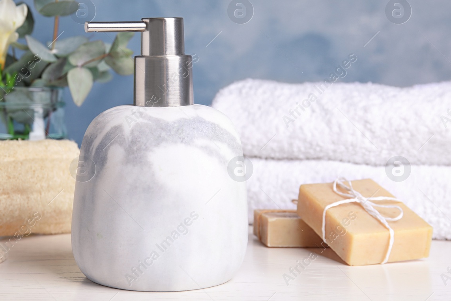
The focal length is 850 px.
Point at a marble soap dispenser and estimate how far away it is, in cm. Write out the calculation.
Location: (158, 178)
Opposite edges: (157, 19), (160, 290)
Span in the image = √((160 - 157)² + (290 - 19)²) = 271 px
Physical span ≈ 15.4 cm
Distance from the camera = focal length × physical span / span in the image = 850 × 15.4 / 271 = 48.3 cm
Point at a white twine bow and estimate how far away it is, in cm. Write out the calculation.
Location: (366, 207)
Opposite edges: (333, 190), (393, 230)
Span in the image = √((393 - 333)² + (230 - 190)²) = 72 px
Physical span ≈ 4.7 cm
Distance from the camera = focal length × physical span / span in the image = 850 × 4.7 / 72 = 55.5 cm
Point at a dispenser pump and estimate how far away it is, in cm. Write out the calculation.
Location: (158, 60)
Opposite edges: (135, 22), (183, 106)
Span in the image = √((183 - 135)² + (106 - 22)²) = 97 px
Physical span ≈ 5.7 cm
Distance from the camera = focal length × physical span / span in the image = 850 × 5.7 / 97 = 49.9 cm
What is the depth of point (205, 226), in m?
0.477
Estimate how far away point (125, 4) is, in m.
0.724
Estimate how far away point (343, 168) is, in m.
0.610
